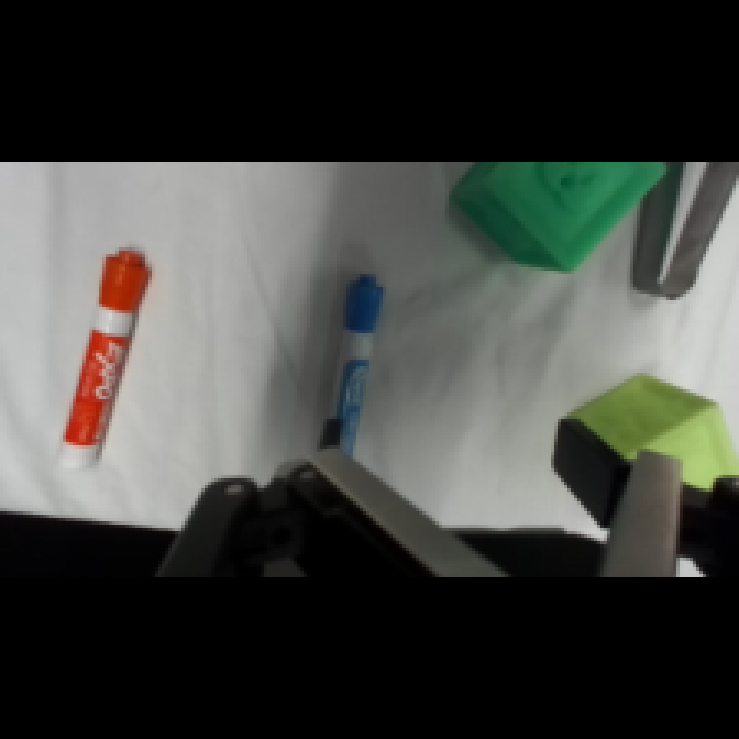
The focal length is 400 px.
Q1. Please verify whether the lens is less than 0.09 metres from the short bright blue pen at column 354, row 367.
a: Yes b: No
A1. b

Q2. What's the depth to the green cube at column 552, row 206?
a: 0.08 metres b: 0.04 metres c: 0.17 metres
A2. c

Q3. Does the gap between the lens and the short red-orange pen at column 107, row 357 exceed 0.5 metres?
a: Yes b: No
A3. b

